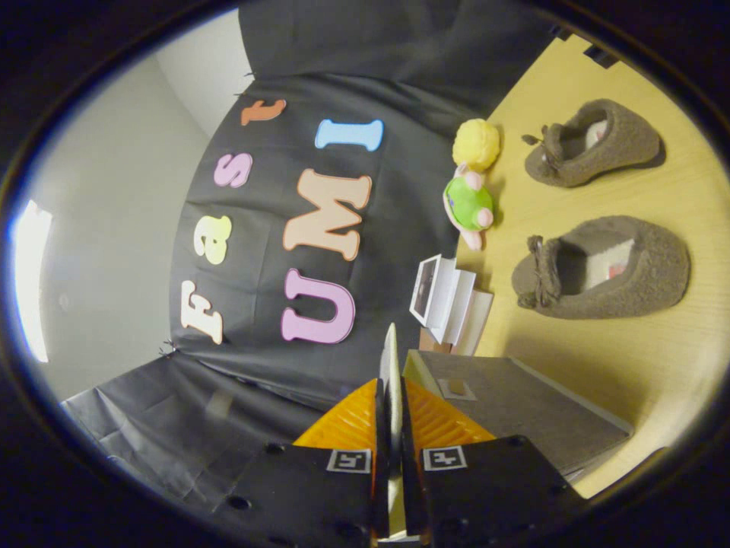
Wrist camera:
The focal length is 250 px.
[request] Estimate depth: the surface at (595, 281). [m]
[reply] Approximately 0.181 m.
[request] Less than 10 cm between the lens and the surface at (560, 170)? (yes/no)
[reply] no
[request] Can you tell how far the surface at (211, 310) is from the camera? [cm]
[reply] 102.3 cm or so.
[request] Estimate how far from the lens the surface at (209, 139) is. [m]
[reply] That's 1.010 m.
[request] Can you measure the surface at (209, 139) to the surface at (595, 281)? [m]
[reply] Roughly 1.683 m in a straight line.
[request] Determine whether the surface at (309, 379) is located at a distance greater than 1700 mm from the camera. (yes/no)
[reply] no
